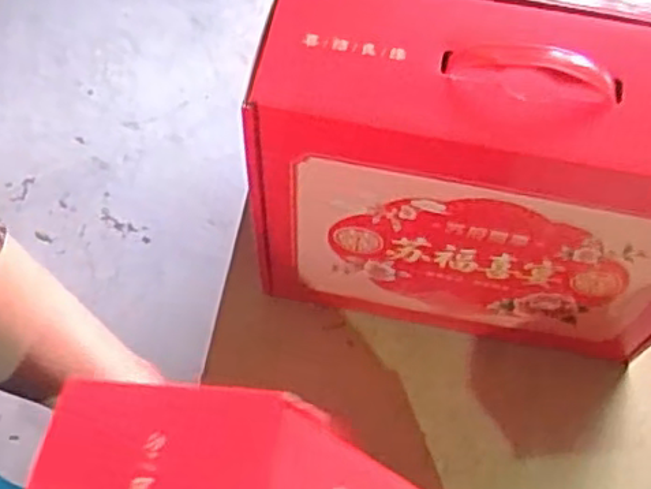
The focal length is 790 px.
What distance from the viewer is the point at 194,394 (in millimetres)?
332

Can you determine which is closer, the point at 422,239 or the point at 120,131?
the point at 422,239

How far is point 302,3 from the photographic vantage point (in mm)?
509

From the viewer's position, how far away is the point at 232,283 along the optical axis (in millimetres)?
714

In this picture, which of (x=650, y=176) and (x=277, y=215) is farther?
(x=277, y=215)

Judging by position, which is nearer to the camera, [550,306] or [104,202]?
[550,306]

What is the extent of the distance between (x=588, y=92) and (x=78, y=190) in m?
1.28

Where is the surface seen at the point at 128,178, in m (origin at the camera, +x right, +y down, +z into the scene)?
(-0.389, -0.130, 1.578)

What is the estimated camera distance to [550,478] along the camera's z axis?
64.7 cm

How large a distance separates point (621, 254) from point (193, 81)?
128.2cm

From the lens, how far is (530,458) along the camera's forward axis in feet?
2.15

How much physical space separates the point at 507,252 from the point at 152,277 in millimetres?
1167

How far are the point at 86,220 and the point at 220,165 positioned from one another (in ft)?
0.95

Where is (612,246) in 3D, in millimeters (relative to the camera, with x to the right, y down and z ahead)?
(194, 1, 528)

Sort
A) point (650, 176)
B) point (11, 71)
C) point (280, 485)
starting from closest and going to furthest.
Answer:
point (280, 485)
point (650, 176)
point (11, 71)

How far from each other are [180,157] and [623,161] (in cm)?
121.0

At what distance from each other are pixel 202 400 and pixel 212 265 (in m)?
1.29

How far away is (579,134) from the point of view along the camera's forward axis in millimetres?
473

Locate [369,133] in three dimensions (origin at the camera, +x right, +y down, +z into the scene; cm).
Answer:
(2.7, -6.7, 48.0)

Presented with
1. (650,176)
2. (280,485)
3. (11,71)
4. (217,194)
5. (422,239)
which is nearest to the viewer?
(280,485)

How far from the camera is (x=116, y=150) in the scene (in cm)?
162.2

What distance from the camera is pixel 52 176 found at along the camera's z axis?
62.87 inches

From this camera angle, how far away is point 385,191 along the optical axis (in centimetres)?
52.8
